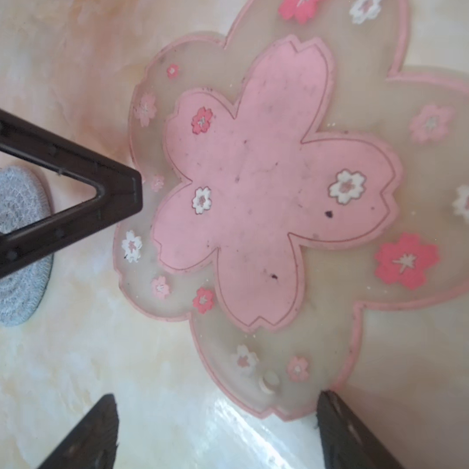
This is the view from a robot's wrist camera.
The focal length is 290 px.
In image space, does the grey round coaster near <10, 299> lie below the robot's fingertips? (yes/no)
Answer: no
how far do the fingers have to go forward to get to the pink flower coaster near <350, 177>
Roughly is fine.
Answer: 3 cm
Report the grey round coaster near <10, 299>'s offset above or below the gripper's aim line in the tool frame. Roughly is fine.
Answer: down by 3 cm
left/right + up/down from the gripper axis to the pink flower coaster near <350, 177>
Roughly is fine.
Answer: right by 4 cm and up by 6 cm
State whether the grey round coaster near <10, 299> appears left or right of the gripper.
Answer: left
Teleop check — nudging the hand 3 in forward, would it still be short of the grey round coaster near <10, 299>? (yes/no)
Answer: yes
